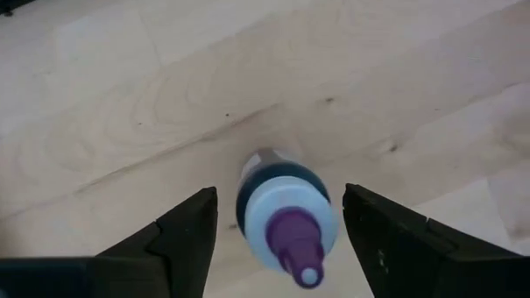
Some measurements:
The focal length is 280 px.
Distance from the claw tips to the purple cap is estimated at 0.034m.
